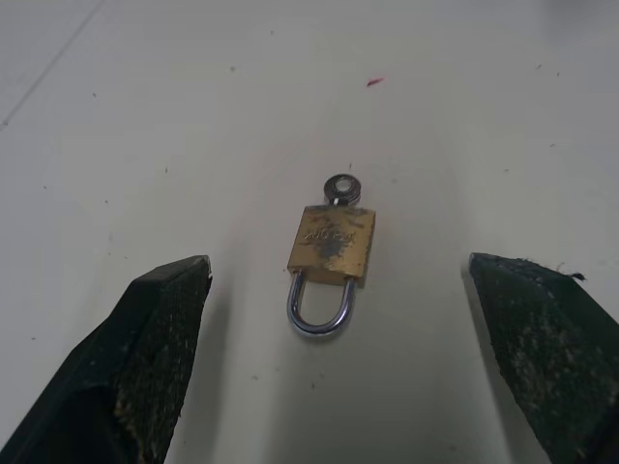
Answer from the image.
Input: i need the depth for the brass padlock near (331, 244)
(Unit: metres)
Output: 0.111 m or so.
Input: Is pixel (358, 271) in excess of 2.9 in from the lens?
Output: Yes
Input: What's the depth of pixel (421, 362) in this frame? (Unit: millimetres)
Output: About 100 mm from the camera.
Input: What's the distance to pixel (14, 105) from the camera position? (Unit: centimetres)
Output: 23.2 cm.
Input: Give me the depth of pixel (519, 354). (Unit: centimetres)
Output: I'd say 7.8 cm.
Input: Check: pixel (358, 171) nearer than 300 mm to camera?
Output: Yes
